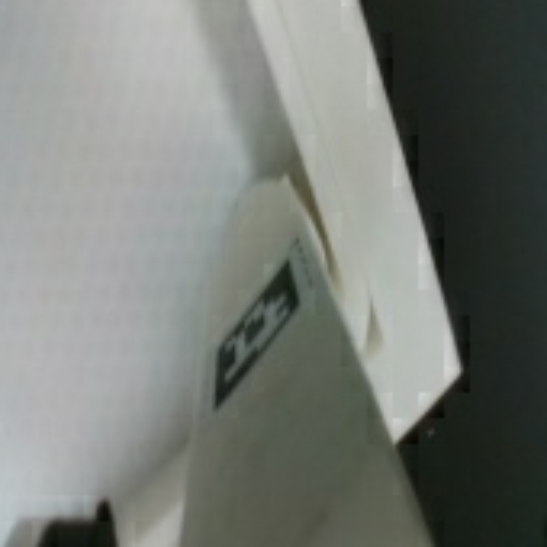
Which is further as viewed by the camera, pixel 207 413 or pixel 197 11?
pixel 197 11

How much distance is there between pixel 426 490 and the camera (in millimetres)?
208

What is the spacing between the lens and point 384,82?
7.18 inches

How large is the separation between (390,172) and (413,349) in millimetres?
35

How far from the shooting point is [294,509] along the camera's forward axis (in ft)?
0.226

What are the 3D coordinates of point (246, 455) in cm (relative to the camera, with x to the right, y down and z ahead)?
(-0.4, 1.7, 8.3)

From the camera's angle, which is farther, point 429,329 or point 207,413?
point 429,329

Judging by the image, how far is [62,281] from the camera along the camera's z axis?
0.598 feet

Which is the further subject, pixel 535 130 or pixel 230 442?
pixel 535 130

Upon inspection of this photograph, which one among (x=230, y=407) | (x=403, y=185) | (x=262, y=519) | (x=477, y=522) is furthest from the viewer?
(x=477, y=522)

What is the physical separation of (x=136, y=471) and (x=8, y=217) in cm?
6.8

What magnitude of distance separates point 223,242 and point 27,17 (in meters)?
0.075

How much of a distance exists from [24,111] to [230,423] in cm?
11.9

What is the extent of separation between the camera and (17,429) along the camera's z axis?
188 millimetres

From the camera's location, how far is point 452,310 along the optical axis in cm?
19.7

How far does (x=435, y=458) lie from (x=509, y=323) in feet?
0.140

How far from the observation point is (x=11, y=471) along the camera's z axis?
19.0 cm

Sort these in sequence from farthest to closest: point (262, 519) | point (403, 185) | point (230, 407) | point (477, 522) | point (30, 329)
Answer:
point (477, 522) > point (30, 329) > point (403, 185) > point (230, 407) > point (262, 519)

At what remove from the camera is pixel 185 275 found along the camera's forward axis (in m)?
0.185

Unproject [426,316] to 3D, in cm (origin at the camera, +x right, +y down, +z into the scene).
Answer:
(5.1, 0.8, 16.6)

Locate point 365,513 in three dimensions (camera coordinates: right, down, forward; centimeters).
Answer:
(1.1, 1.6, 6.1)

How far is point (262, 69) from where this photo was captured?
17.7 cm

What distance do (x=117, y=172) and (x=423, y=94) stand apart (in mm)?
110
